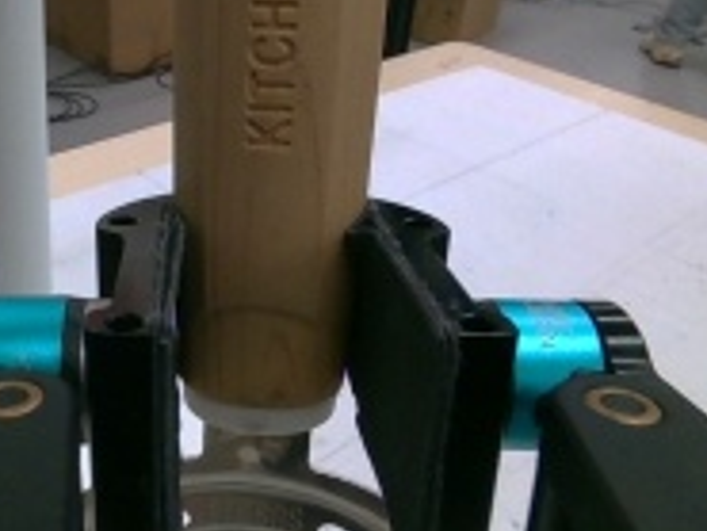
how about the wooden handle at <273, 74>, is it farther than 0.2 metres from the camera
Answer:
No.
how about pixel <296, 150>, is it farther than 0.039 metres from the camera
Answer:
Yes.
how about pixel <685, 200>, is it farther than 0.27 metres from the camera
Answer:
Yes.
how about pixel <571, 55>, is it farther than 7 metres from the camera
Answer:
No.
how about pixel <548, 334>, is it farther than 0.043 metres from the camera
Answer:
Yes.
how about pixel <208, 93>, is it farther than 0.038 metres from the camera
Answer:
Yes.
